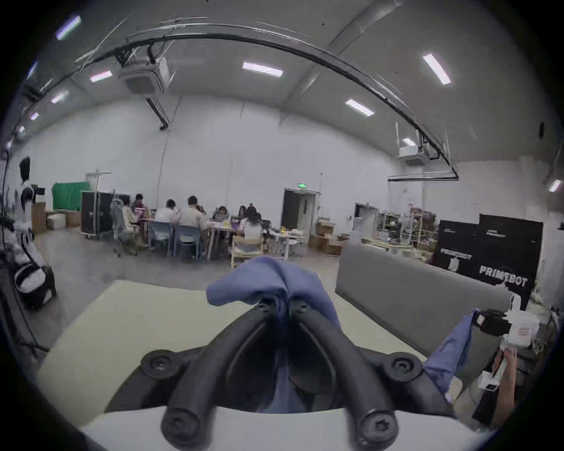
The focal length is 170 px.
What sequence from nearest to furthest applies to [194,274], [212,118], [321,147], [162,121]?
[194,274] → [162,121] → [212,118] → [321,147]

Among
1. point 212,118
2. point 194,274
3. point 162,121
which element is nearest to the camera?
point 194,274

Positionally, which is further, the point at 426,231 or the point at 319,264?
the point at 426,231

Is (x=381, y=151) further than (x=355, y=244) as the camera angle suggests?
Yes

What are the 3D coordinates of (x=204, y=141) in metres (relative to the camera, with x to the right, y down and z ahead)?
(-2.787, -3.034, 5.078)

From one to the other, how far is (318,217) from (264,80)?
18.492 feet

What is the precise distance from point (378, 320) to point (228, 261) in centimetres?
321.5

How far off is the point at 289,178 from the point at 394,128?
530.9cm

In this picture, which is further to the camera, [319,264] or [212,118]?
[212,118]

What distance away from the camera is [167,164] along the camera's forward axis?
4745 millimetres

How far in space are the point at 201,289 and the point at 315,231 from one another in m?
5.41

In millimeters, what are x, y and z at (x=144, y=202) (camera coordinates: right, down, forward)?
(-4878, -851, 4604)

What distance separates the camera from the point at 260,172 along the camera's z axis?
232.18 inches

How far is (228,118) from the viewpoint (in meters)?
5.22

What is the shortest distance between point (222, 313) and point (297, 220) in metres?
6.65

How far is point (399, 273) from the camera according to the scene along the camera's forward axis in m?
0.87

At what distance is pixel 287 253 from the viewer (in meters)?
3.33

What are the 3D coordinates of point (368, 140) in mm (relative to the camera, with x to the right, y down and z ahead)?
(4507, -4492, 7251)

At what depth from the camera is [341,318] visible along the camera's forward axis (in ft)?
3.41

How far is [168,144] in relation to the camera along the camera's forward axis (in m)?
4.63

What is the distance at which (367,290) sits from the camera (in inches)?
44.02

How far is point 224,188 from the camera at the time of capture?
553.1cm

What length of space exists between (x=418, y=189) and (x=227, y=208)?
31.638 ft
